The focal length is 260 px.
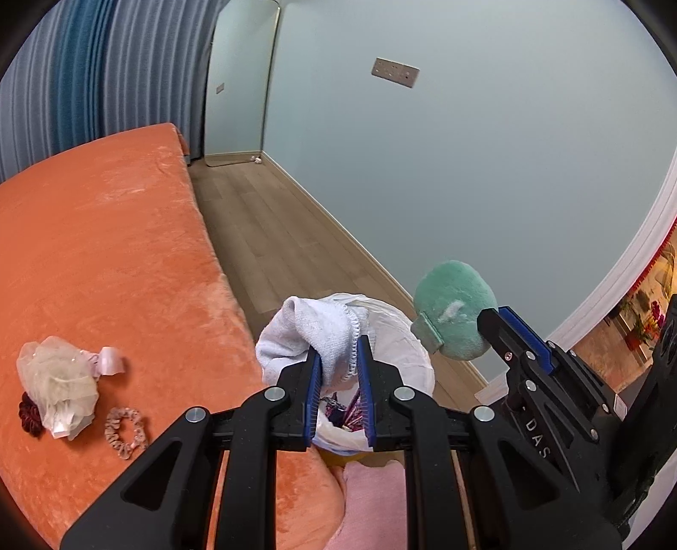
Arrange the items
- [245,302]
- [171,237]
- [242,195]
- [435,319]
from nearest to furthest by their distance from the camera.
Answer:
[435,319] → [171,237] → [245,302] → [242,195]

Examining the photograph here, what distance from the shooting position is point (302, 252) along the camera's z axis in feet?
4.309

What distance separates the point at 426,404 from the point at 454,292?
108 millimetres

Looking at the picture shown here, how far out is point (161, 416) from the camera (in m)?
0.255

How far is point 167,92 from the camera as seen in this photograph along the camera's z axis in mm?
1182

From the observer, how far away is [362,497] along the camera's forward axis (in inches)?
9.92

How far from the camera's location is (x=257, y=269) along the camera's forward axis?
115.5 cm

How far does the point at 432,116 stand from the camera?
2.693ft

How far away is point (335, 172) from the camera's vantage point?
136.0 cm

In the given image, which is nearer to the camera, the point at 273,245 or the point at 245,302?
the point at 245,302

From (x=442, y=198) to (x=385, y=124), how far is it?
42.2 cm

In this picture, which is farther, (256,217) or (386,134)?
(256,217)

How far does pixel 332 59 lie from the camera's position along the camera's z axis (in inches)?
42.54

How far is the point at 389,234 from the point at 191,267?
0.917 meters

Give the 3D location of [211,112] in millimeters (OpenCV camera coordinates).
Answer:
(-956, -1227, 1535)

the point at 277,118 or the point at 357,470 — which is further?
the point at 277,118

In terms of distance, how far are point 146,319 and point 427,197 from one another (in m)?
0.993

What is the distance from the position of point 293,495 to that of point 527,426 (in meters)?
0.299

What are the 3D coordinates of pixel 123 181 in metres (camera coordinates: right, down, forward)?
(-0.689, -0.299, 0.593)

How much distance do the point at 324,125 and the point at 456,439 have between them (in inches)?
60.29

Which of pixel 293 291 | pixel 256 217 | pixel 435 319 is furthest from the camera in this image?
pixel 256 217

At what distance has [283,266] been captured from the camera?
1.213m

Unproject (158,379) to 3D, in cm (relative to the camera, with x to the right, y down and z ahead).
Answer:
(-25.8, 15.0, 29.1)
